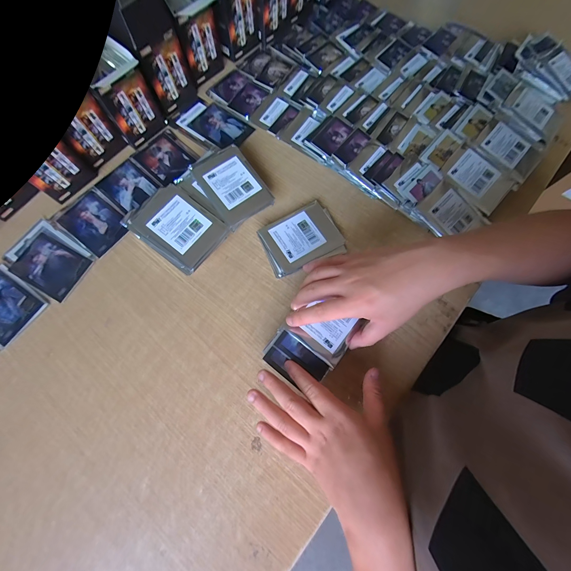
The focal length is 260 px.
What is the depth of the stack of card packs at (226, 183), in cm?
39.4
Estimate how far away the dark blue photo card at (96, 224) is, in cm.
39.5
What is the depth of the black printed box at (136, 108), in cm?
40.1
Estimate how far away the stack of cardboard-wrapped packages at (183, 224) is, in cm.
37.1
